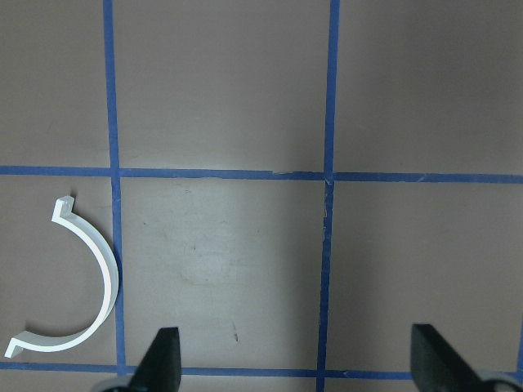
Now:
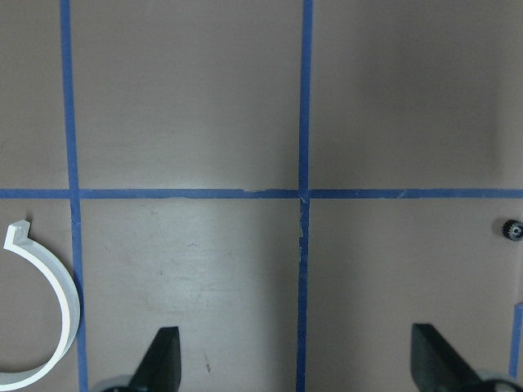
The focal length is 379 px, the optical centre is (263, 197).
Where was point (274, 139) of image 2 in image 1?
[303, 124]
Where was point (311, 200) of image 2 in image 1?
[336, 182]
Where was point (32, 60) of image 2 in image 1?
[78, 47]
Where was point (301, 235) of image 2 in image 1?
[325, 215]
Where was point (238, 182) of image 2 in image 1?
[267, 164]
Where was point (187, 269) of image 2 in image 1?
[218, 245]
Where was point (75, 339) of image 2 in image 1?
[114, 307]
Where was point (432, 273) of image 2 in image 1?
[448, 254]
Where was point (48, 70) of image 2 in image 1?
[93, 57]
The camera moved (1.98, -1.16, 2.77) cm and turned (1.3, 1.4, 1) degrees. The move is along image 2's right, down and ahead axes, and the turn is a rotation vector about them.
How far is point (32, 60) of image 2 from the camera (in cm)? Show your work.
Same point in image 1: (78, 47)
Lens distortion: small
With the camera's turn undone = (78, 47) rotated by (-1.3, -1.4, -1) degrees = (66, 58)
Shift in x = 66 - 32 = 34 px
Pixels from centre = 66 - 263 = -197 px
Depth = (focal length × move right - pixels from centre × move ahead) / shift = (379 × 1.98 - (-197) × 2.77) / 34 = (750.42 - (-545.69)) / 34 = 1296.11 / 34 = 38.1 cm
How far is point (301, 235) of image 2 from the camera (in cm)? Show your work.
Same point in image 1: (325, 215)
Lens distortion: small
With the camera's turn undone = (325, 215) rotated by (-1.3, -1.4, -1) degrees = (316, 223)
Shift in x = 316 - 301 = 15 px
Pixels from centre = 316 - 263 = 53 px
Depth = (focal length × move right - pixels from centre × move ahead) / shift = (379 × 1.98 - 53 × 2.77) / 15 = (750.42 - 146.81) / 15 = 603.61 / 15 = 40.2 cm
